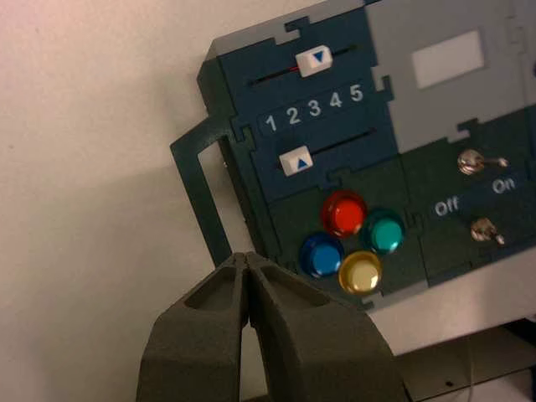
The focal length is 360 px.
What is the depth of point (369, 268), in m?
0.26
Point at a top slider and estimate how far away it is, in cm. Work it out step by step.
Pixel: (312, 59)
Opposite edges: (297, 67), (331, 54)
Span in pixels = sqrt((331 - 297)**2 + (67 - 54)**2) = 36 px
Physical span ~ 2.1 cm
Distance = focal length * physical span / span in pixels = 360 * 2.1 / 36 = 21.0 cm
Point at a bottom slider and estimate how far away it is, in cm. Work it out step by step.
Pixel: (295, 160)
Opposite edges: (282, 166), (310, 154)
Span in pixels = sqrt((310 - 282)**2 + (166 - 154)**2) = 30 px
Physical span ~ 1.8 cm
Distance = focal length * physical span / span in pixels = 360 * 1.8 / 30 = 21.6 cm
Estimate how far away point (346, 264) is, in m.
0.26
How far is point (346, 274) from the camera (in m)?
0.26
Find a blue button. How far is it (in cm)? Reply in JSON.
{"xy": [322, 255], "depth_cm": 24.8}
